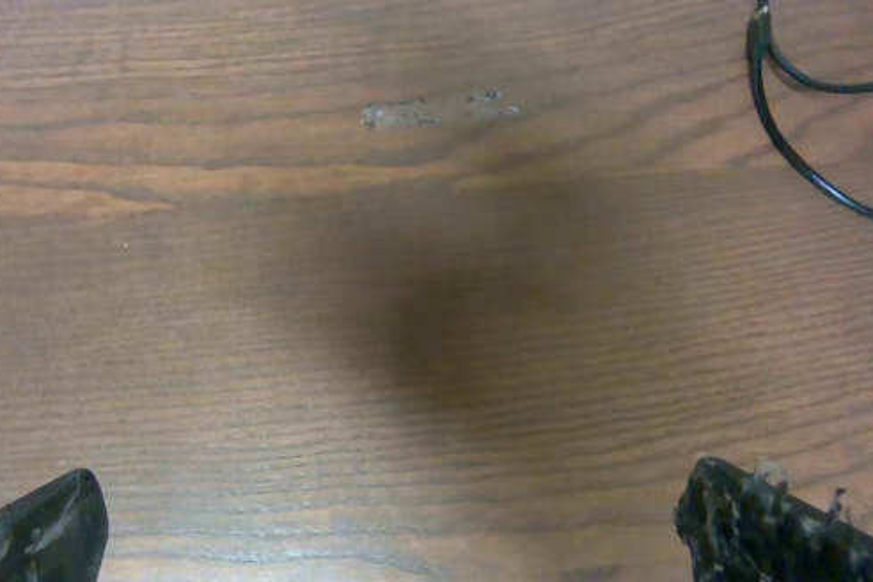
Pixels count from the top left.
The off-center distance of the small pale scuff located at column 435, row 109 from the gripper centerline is 3 centimeters right.
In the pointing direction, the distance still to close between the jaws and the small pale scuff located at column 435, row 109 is 25 centimeters.
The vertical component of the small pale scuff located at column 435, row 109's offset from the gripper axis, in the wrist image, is 5 centimeters up.
